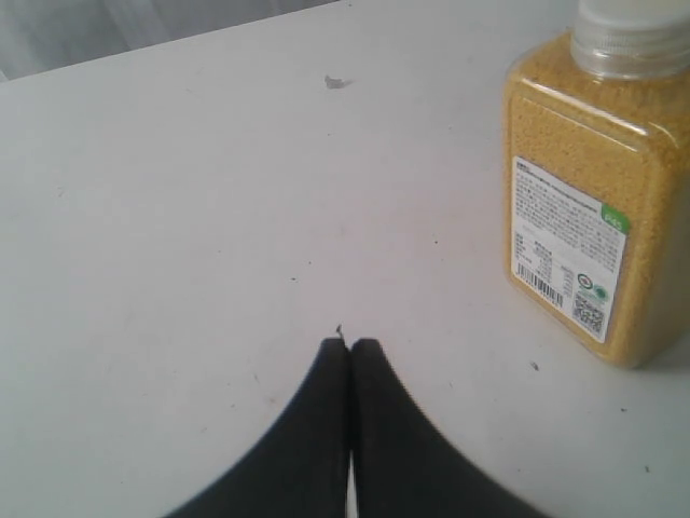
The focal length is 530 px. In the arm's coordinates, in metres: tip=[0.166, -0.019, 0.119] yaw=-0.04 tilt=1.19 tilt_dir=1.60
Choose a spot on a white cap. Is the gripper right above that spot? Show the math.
White cap: at (632, 40)
Spot straight below the gripper: below the picture
Error right in the picture ≈ 0.090 m
Error up in the picture ≈ 0.093 m
Picture right, in the arm's axes = (cos(yaw), sin(yaw)) = (cos(-0.04), sin(-0.04)) = (0.999, -0.040)
Picture up, in the arm's axes = (-sin(yaw), cos(yaw)) = (0.040, 0.999)
Move = error right · picture right + error up · picture up = 0.090 · (0.999, -0.040) + 0.093 · (0.040, 0.999) = (0.094, 0.089) m
New position = tip + move = (0.166, -0.019) + (0.094, 0.089) = (0.260, 0.070) m
Distance to move = √(0.094² + 0.089²) = 0.129 m
Lined up (within 0.02 m)? 0.129 ≥ 0.02, so no
